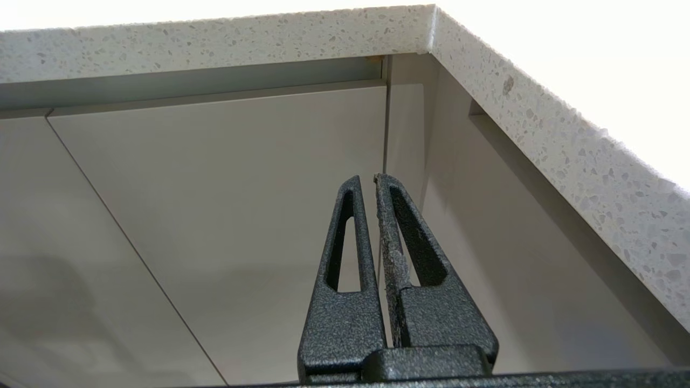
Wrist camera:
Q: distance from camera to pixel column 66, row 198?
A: 36.8 cm
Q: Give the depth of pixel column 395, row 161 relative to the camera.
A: 39.3 cm
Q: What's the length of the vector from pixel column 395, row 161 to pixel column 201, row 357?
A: 51.1 cm
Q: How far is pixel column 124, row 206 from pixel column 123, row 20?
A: 20.7 cm
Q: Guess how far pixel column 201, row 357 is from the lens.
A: 62.4 cm
